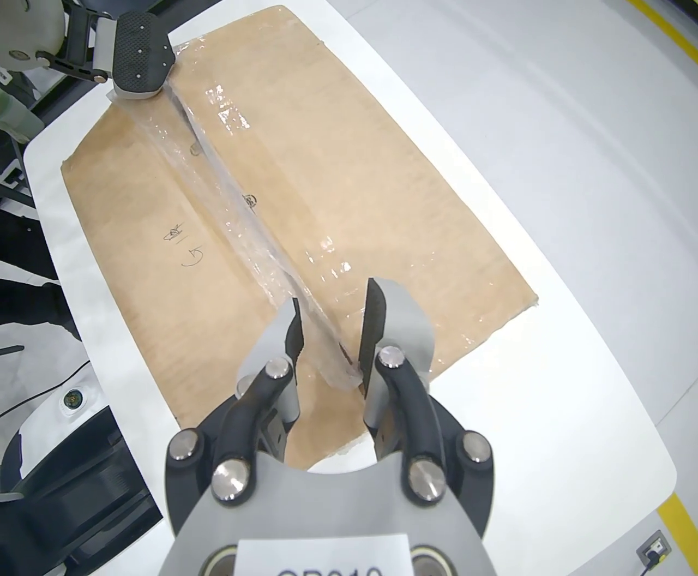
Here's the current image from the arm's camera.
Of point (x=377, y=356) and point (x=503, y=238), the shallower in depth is point (x=377, y=356).
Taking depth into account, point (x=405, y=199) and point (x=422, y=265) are 47 millimetres apart.
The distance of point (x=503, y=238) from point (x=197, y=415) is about 226 millimetres.
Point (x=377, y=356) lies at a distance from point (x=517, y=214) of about 142 millimetres.
